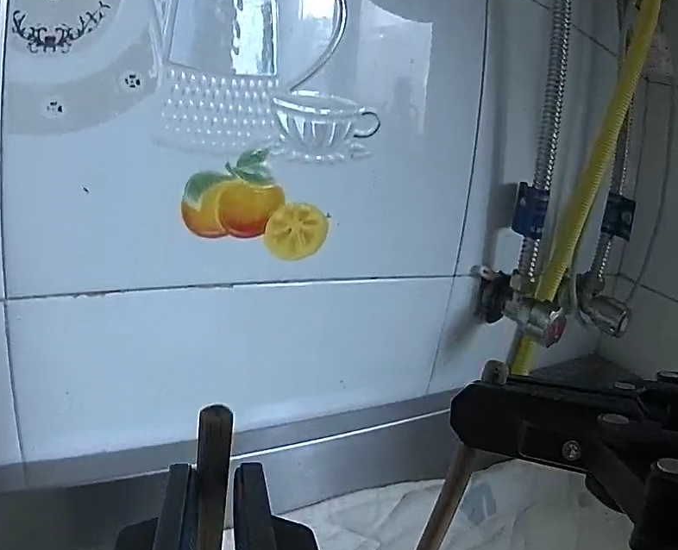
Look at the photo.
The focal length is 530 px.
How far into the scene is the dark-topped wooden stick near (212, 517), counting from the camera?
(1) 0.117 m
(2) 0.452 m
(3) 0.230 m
(1)
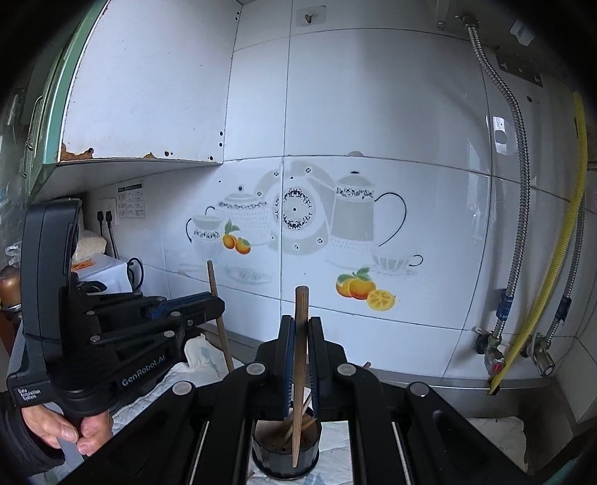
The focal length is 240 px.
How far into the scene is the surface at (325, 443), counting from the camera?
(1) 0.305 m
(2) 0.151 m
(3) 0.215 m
(1)
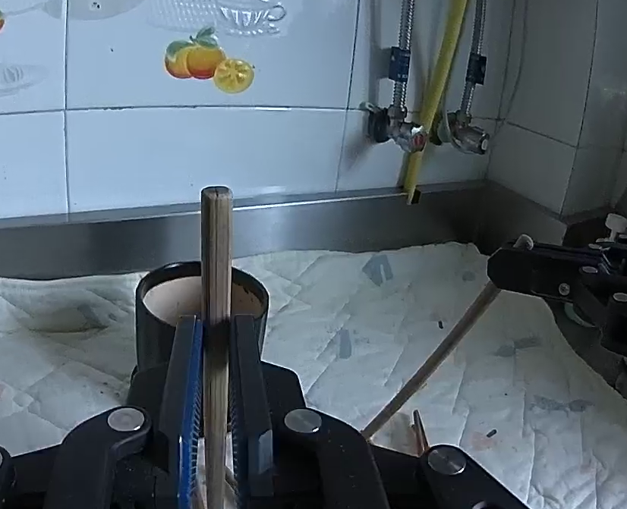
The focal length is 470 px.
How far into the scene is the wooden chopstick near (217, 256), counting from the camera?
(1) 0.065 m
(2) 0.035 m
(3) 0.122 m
(3)
